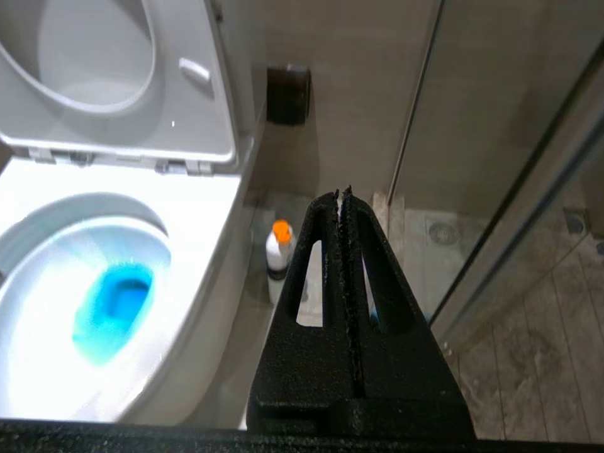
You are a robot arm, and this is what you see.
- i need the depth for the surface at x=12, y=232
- 63.6 centimeters
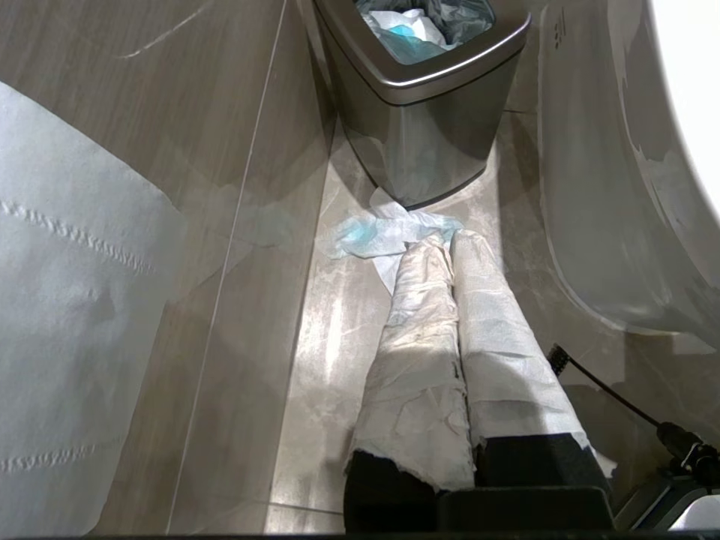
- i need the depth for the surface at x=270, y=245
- 55.3 centimeters
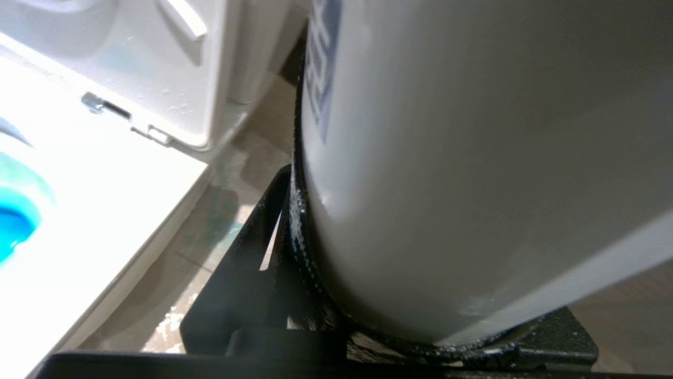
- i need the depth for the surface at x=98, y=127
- 38.3 centimeters
